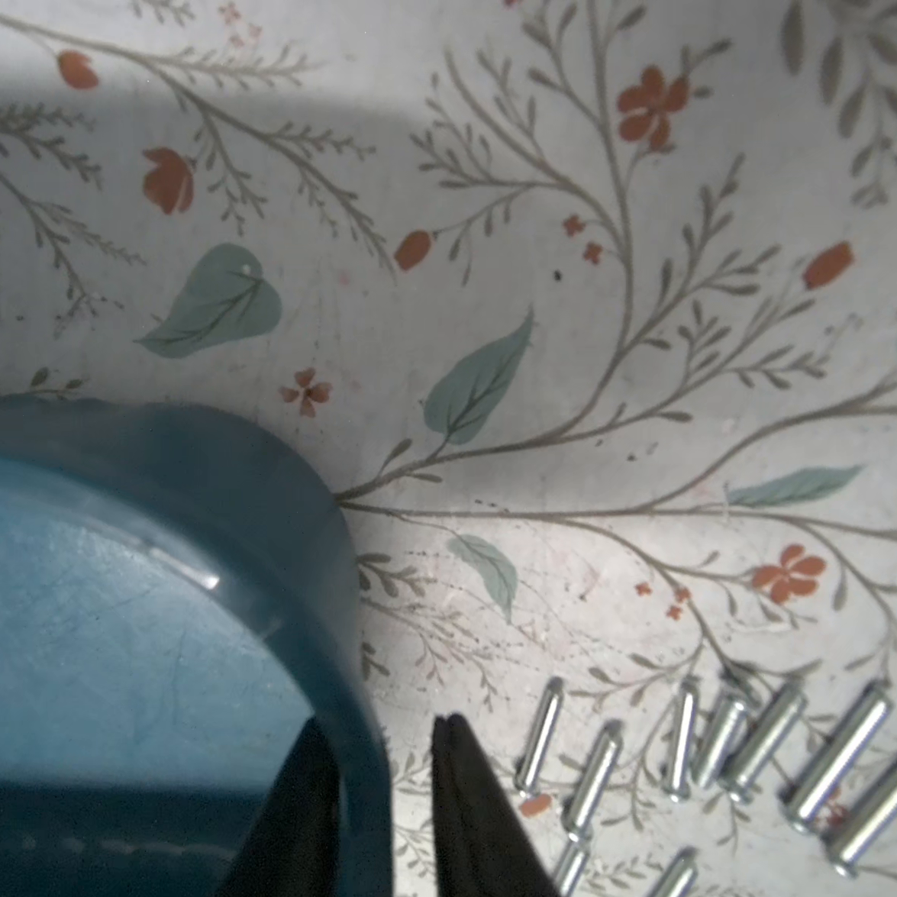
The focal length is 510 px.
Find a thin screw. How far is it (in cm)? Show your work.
Location: (869, 711)
Endpoints: (792, 826), (884, 682)
Size in the image = sqrt((884 - 792)^2 + (826 - 682)^2) = 171 px
Actual size: about 4.8 cm
Distance from the camera = focal length * actual size / size in the image = 510 * 4.8 / 171 = 14.3 cm
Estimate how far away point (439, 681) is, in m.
0.144
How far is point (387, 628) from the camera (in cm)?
13.9
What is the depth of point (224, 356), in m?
0.119
